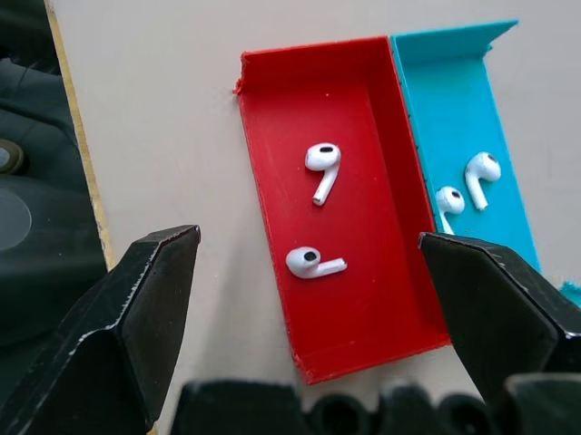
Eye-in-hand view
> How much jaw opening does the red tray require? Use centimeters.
7.7 centimeters
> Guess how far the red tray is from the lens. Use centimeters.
17.7 centimeters
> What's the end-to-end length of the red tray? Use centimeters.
14.3 centimeters
